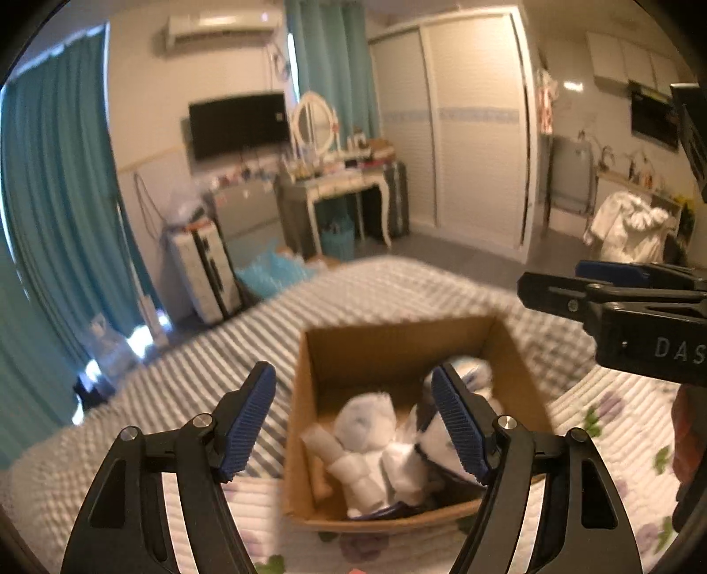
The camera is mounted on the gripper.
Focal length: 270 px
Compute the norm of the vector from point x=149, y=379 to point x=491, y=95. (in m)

2.28 m

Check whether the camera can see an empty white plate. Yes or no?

No

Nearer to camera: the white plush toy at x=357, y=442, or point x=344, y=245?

The white plush toy at x=357, y=442

